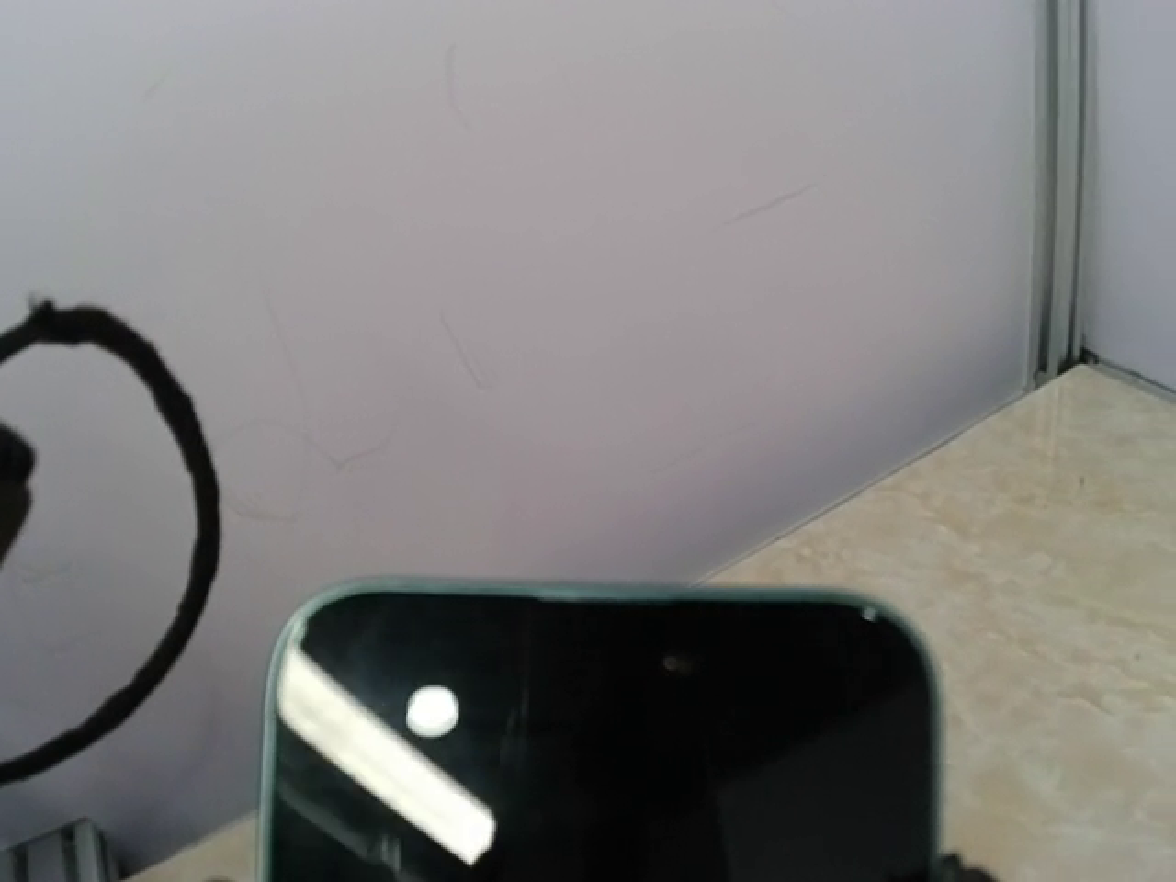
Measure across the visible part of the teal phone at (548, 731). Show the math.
True size ≈ 6.9 cm
Edge pixels: (267, 731), (936, 731)
Size in pixels = 936 - 267 = 669 px
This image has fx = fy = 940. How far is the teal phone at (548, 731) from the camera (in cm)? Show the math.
Depth = focal length * true size / size in pixels = 940 * 6.9 / 669 = 9.7 cm
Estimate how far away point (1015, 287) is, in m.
0.61
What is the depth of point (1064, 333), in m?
0.66
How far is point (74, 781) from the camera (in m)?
0.45
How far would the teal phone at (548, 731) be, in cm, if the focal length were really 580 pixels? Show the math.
Depth = focal length * true size / size in pixels = 580 * 6.9 / 669 = 6.0 cm
